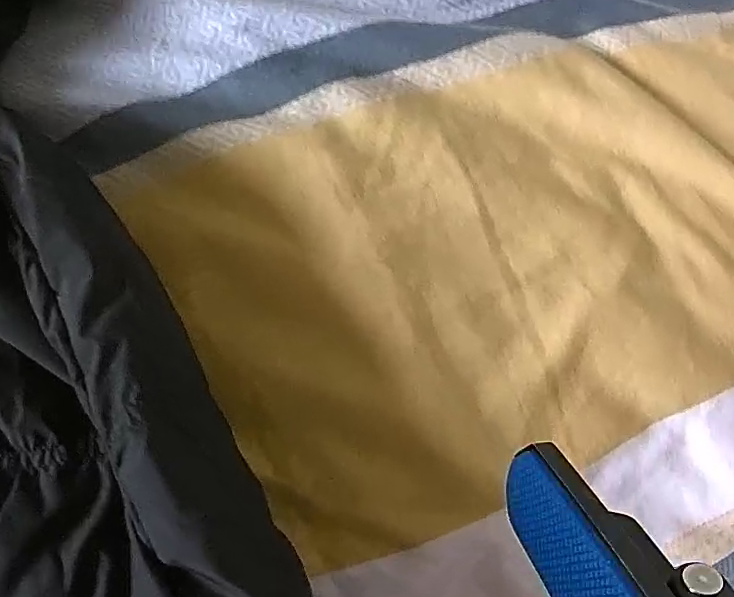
> Given 0.1m, is the surface at (476, 253) nearer the camera than that? Return a boolean.
false
> Given 0.3m, is the surface at (59, 577) nearer the camera than that? Return a boolean.
true
> Given 0.07m, is the surface at (182, 505) nearer the camera than that? Return a boolean.
false
> Given 0.088m, is the surface at (29, 406) nearer the camera than that? Return a boolean.
false
> Given 0.1m, is the surface at (465, 403) nearer the camera than that? Return a boolean.
false
> Given 0.1m, is the surface at (215, 432) nearer the camera than that? Return a boolean.
false
